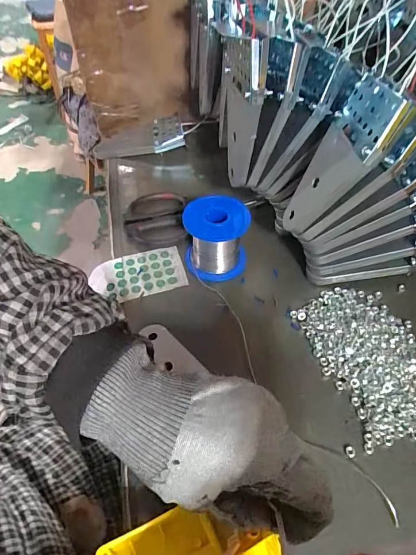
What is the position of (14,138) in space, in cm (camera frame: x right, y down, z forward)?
(-118.1, -85.1, 224.4)

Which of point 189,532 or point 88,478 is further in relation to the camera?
point 88,478

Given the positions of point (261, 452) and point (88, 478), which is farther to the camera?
point (88, 478)

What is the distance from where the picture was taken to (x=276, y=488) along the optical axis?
18.2 centimetres

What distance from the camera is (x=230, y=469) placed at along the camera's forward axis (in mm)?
182

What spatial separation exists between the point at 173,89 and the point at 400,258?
38.1cm

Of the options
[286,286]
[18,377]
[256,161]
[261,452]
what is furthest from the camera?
[286,286]

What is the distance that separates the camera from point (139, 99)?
52.8 centimetres

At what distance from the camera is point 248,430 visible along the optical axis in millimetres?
192

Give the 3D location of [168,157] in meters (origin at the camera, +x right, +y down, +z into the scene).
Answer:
(-0.056, -0.171, 0.523)

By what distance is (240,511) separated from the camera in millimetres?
206

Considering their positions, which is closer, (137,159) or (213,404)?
(213,404)

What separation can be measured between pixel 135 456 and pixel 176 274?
222 millimetres

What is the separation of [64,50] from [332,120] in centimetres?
174.6

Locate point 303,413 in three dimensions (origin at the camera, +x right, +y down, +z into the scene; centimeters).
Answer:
(7.9, 11.2, 30.4)

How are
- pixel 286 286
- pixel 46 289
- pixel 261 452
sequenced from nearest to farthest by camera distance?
pixel 261 452
pixel 46 289
pixel 286 286

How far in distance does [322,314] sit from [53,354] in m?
0.241

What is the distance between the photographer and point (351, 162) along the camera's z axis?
0.278 m

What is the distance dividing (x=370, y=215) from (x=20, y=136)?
8.042 ft

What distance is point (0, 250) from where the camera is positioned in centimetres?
25.6

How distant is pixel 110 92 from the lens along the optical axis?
0.523m

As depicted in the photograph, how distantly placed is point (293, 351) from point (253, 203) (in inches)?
7.86

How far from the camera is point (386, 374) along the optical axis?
1.009ft
